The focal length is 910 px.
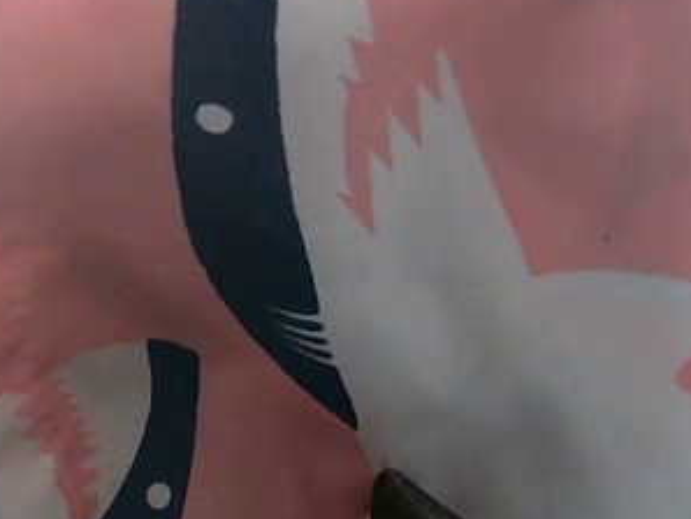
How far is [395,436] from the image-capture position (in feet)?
0.442

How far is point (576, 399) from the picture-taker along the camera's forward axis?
13.4 centimetres

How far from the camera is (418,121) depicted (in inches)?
4.89

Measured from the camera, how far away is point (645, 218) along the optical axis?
129 mm

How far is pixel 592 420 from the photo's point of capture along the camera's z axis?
13.5cm

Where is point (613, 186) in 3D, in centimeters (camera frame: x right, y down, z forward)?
(3.4, -0.9, 12.8)

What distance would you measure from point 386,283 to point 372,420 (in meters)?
0.021

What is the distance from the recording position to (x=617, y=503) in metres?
0.138

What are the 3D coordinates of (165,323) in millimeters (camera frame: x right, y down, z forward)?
(-26, 9, 129)

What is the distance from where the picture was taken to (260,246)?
4.96 inches

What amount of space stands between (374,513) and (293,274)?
0.042 m

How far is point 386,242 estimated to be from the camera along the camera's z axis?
0.417 feet

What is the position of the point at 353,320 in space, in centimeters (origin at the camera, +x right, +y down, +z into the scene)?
(0.1, 0.9, 12.9)

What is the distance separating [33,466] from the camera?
13.1 cm

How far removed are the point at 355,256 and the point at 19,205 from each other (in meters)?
0.046

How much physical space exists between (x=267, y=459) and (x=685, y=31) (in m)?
0.077

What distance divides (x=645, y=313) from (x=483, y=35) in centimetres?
4.4
